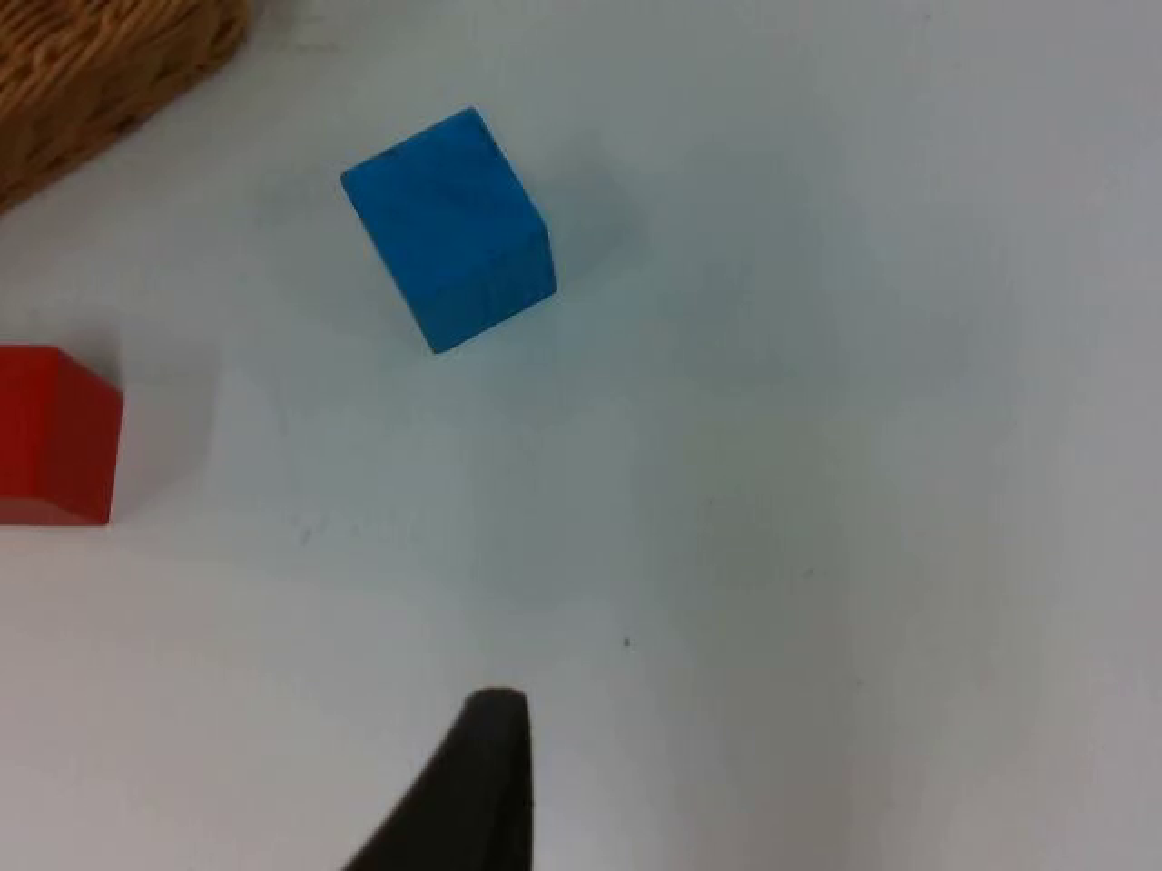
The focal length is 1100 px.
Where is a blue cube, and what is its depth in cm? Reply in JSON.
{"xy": [447, 225], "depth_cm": 34.8}
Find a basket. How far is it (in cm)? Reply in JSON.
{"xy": [98, 73], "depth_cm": 36.4}
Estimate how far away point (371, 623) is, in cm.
36.3
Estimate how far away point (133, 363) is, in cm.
39.2
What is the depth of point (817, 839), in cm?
33.9
